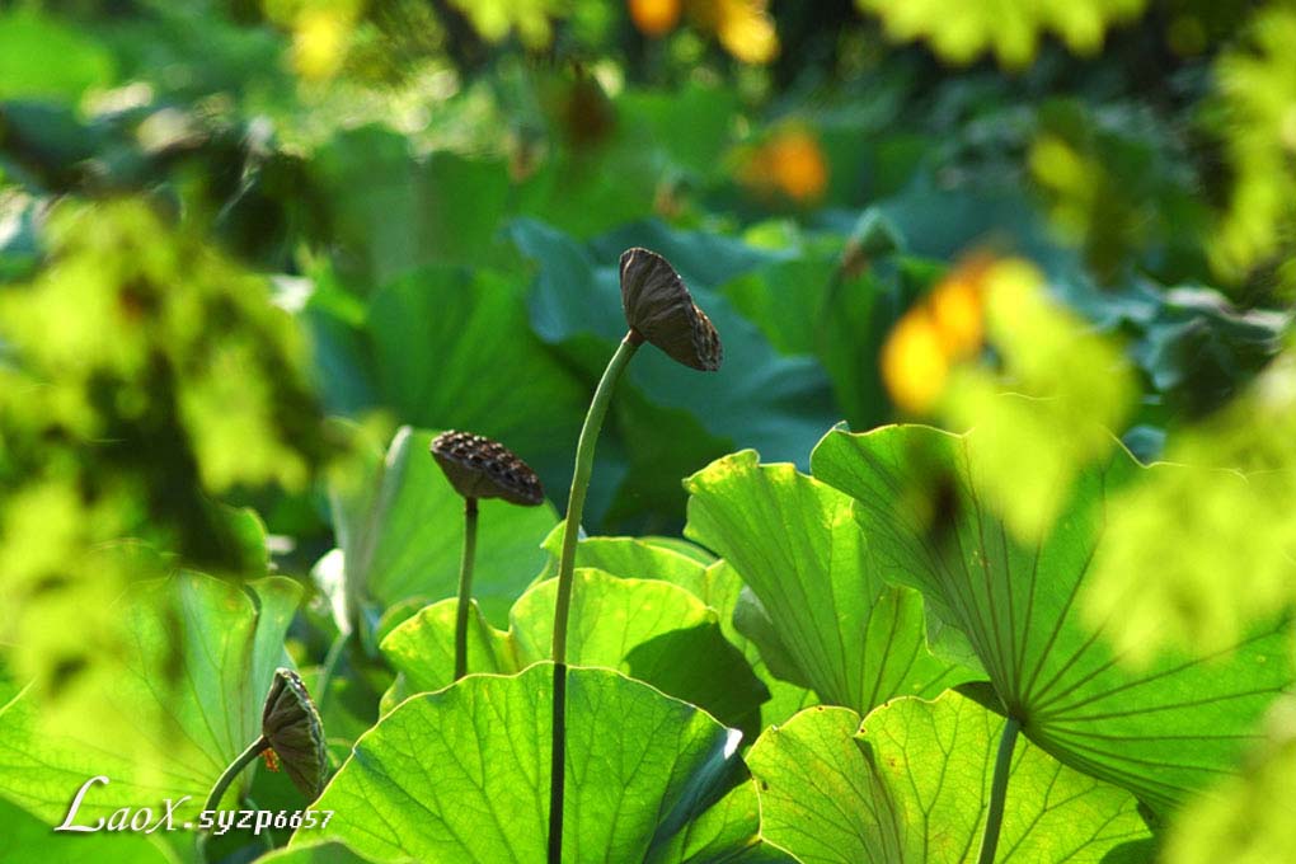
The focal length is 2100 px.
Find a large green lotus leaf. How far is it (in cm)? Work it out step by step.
Pixel: (595, 639)
Edges: (393, 632), (740, 652)
Apparent span = √((740 - 393)² + (652 - 632)²) = 348 px
Physical span ≈ 25.6 cm
Depth = focal length · physical span / apparent span = 2100 · 25.6 / 348 = 154.5 cm
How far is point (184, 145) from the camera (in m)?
1.715
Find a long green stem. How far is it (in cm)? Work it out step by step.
Pixel: (465, 587)
Edges: (456, 680), (472, 497)
Apparent span = √((472 - 456)² + (680 - 497)²) = 184 px
Physical span ≈ 13.4 cm
Depth = focal length · physical span / apparent span = 2100 · 13.4 / 184 = 152.9 cm
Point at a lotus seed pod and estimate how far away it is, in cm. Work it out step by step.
Pixel: (296, 733)
Edges: (277, 668), (314, 799)
Apparent span = √((314 - 277)² + (799 - 668)²) = 136 px
Physical span ≈ 9.1 cm
Depth = focal length · physical span / apparent span = 2100 · 9.1 / 136 = 140.5 cm
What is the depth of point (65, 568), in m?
1.371
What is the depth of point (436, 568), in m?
1.910
